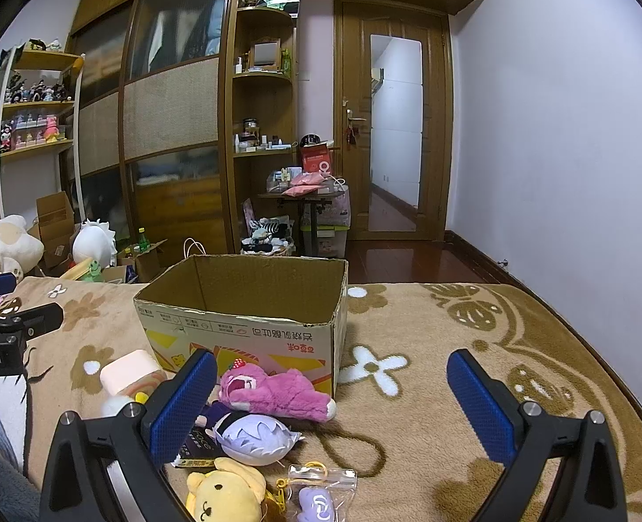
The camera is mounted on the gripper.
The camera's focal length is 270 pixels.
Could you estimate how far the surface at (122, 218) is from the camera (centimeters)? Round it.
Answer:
Maybe 145 cm.
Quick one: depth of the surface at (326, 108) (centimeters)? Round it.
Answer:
I'd estimate 170 cm.
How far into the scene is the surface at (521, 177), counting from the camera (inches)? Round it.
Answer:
Depth: 44 in.
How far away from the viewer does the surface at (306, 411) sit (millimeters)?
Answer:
It's roughly 209 mm from the lens.
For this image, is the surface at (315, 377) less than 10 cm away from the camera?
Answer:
nope
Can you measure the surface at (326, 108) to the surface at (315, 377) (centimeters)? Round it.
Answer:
Around 187 cm.
